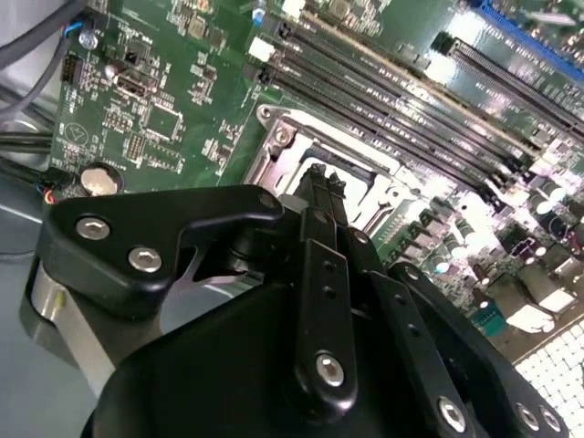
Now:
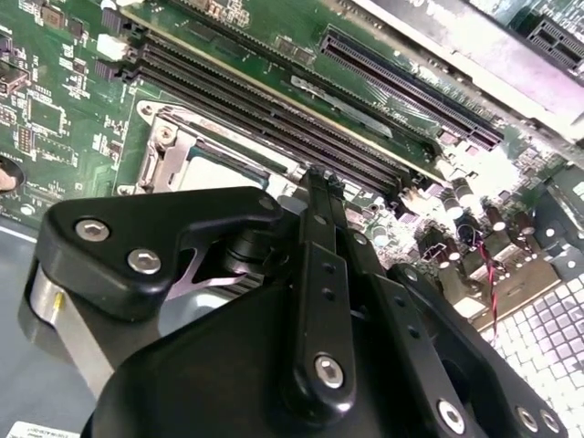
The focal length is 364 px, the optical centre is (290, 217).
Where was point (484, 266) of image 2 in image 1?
[569, 260]
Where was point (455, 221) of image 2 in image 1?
[543, 216]
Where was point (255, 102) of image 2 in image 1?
[374, 104]
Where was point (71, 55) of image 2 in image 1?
[204, 62]
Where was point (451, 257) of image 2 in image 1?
[537, 253]
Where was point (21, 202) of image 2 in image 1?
hidden
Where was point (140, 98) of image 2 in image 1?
[261, 102]
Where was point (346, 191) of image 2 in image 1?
[440, 190]
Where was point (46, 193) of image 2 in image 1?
hidden
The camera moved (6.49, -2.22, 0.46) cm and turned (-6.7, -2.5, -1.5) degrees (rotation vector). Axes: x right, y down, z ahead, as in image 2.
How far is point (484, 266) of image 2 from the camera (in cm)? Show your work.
Same point in image 1: (569, 260)
Lens distortion: small
Corrected for the turn = (569, 260) rotated by (6.7, 2.5, 1.5) degrees = (592, 226)
Disparity in x = 592 - 484 = 108 px
Pixels from centre = 592 - 290 = 302 px
Depth = (focal length * move right - pixels from centre * move ahead) / disparity = (364 * 6.49 - 302 * 0.46) / 108 = (2362.36 - 138.92) / 108 = 2223.44 / 108 = 20.6 cm
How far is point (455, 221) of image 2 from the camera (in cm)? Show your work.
Same point in image 1: (543, 216)
Lens distortion: small
Corrected for the turn = (543, 216) rotated by (6.7, 2.5, 1.5) degrees = (570, 180)
Disparity in x = 570 - 455 = 115 px
Pixels from centre = 570 - 290 = 280 px
Depth = (focal length * move right - pixels from centre * move ahead) / disparity = (364 * 6.49 - 280 * 0.46) / 115 = (2362.36 - 128.8) / 115 = 2233.56 / 115 = 19.4 cm
